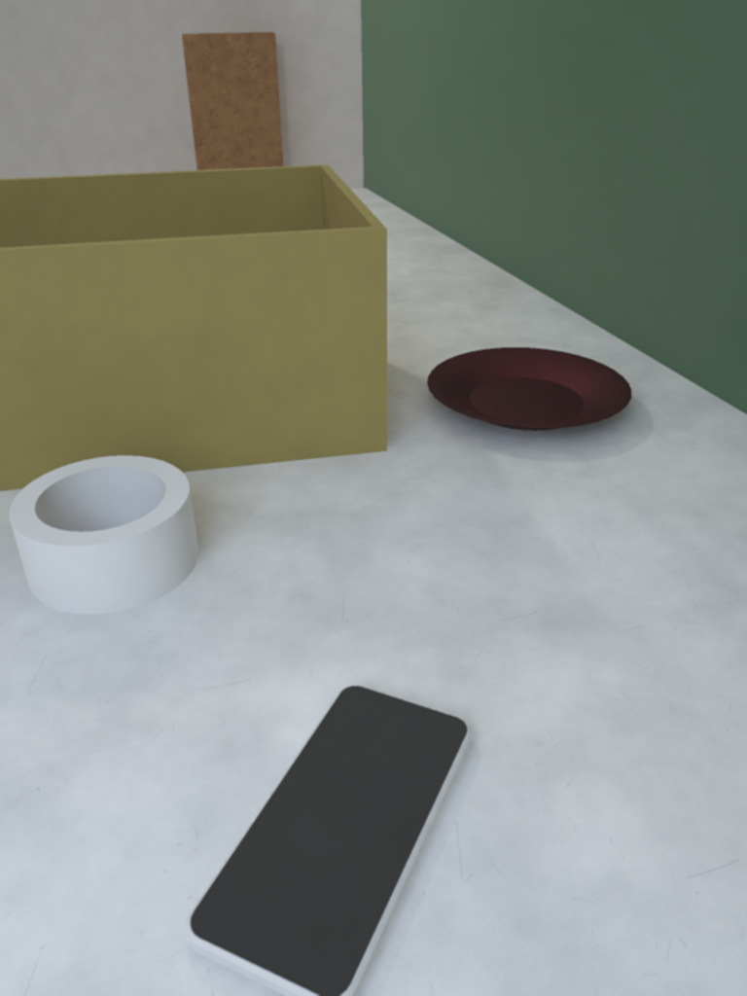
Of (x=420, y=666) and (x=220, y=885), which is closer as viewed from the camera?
(x=220, y=885)

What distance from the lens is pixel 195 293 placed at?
548 mm

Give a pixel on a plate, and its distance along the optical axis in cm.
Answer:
[529,388], 73.0 cm

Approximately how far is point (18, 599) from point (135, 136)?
8.691 ft

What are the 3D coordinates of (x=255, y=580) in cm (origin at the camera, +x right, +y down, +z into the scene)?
(-7.2, 5.0, 49.9)

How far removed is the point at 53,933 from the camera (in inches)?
12.21

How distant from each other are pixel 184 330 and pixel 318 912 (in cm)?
38.6

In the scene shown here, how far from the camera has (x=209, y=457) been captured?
612 millimetres

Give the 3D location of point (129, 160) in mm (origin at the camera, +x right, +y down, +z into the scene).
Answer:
(-828, -1149, 2776)

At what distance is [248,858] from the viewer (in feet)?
1.07

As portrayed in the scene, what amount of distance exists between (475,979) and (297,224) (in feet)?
2.18

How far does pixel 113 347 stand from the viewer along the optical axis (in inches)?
21.87

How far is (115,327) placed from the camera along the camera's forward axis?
549 mm

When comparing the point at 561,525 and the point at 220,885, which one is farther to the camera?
the point at 561,525

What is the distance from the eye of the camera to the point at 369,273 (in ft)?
1.85

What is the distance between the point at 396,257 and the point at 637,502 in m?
0.66

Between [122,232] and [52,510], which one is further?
[122,232]

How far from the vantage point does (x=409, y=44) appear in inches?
48.31
